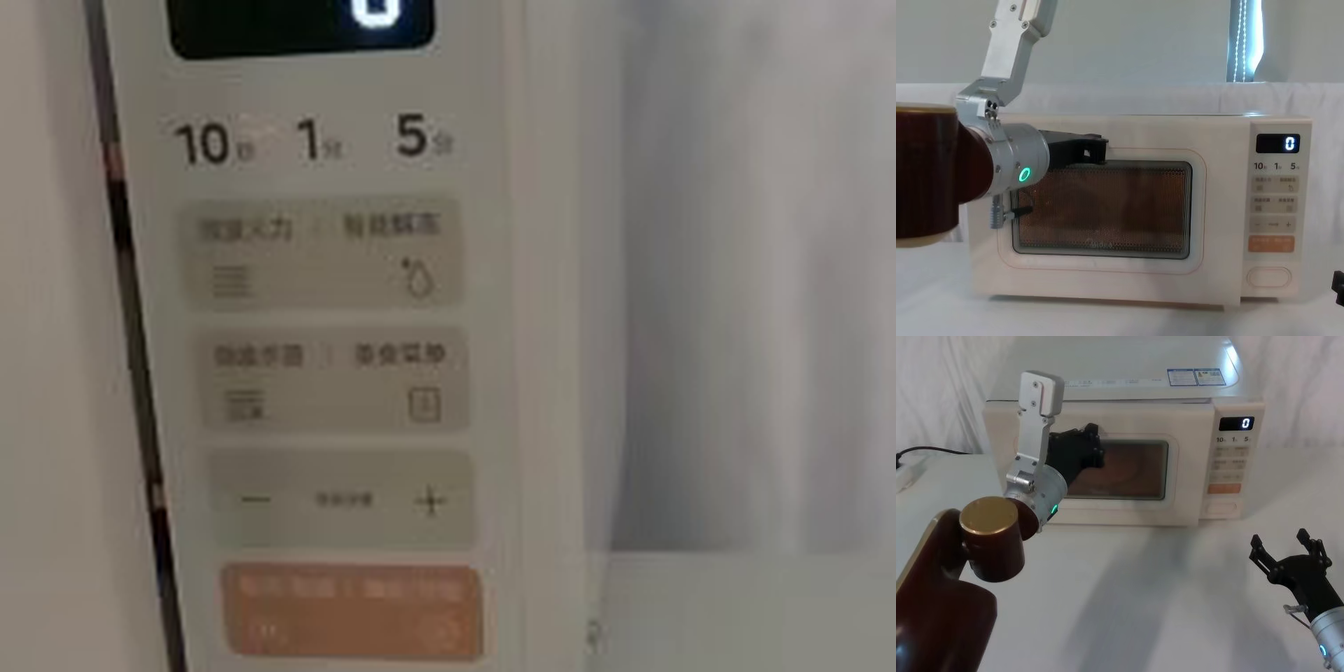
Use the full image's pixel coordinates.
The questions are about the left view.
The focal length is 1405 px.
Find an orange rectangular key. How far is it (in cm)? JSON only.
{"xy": [361, 616], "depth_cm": 30.8}
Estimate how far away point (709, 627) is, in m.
0.494
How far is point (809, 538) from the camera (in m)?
0.618
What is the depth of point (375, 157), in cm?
27.3
